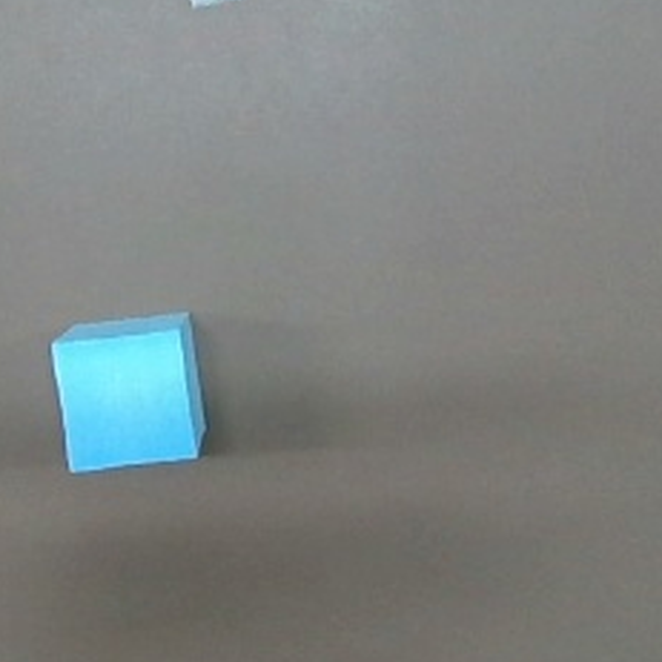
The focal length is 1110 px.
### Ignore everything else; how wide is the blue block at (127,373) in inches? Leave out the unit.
2.5

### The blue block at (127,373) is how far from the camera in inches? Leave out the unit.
19.4

